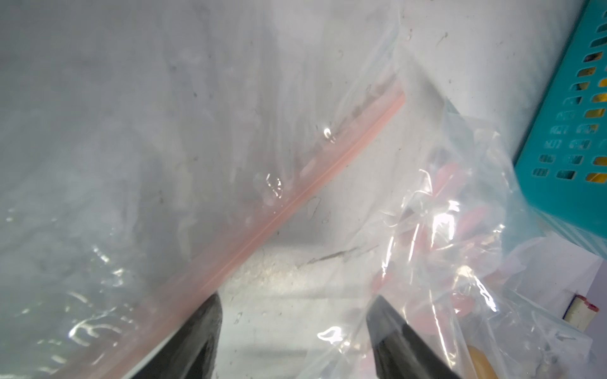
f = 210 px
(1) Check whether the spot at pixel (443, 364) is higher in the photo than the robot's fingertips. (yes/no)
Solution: no
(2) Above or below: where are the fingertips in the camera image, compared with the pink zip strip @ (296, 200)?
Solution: below
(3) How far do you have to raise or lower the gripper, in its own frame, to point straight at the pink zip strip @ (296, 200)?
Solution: up by 38 mm
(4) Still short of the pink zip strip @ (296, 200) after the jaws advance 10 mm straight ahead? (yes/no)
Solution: yes
